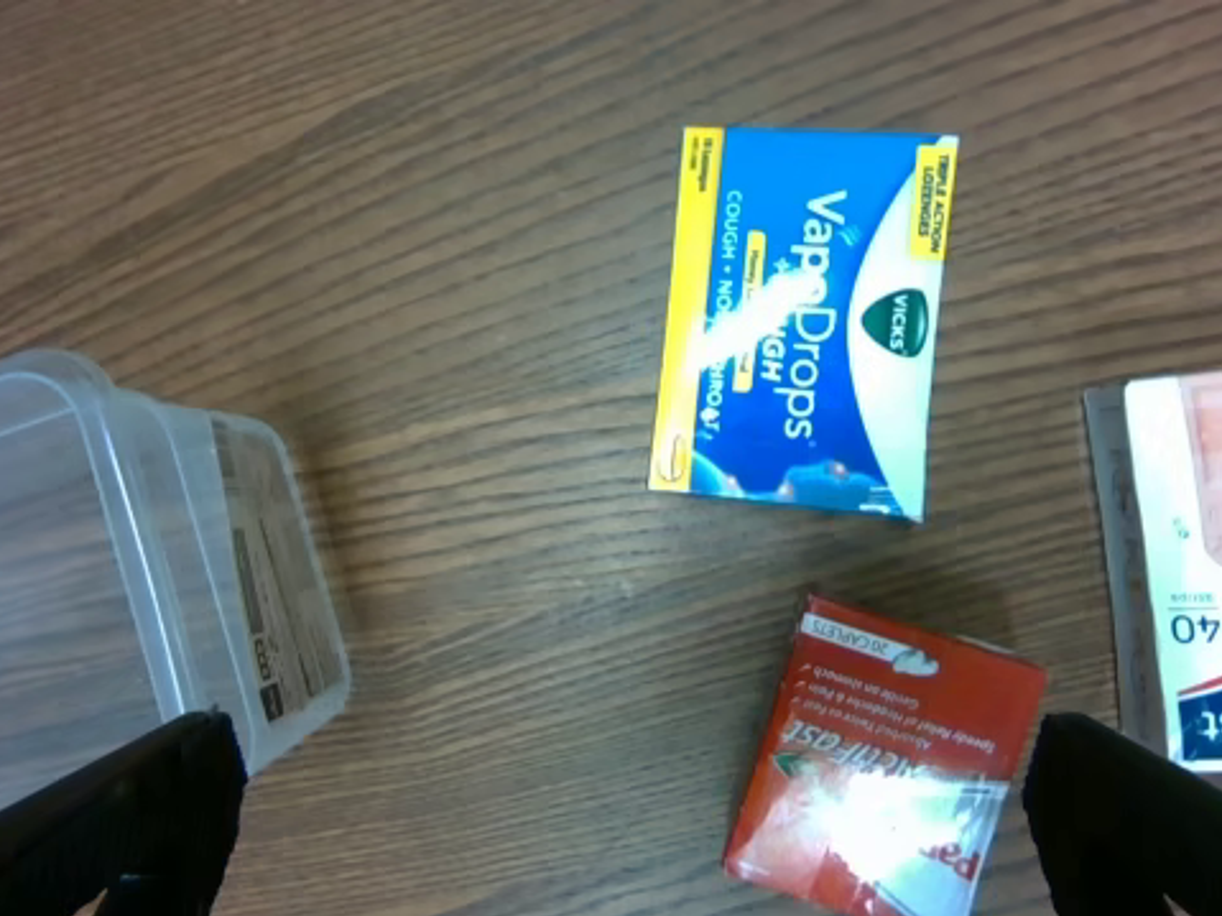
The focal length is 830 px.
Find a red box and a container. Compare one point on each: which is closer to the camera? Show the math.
Red box: at (904, 710), depth ≈ 23.4 cm
Container: at (72, 590), depth ≈ 31.2 cm
Depths: 23.4 < 31.2
Closer: red box
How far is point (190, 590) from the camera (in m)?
0.20
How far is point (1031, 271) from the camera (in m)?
0.26
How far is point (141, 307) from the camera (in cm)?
30.9
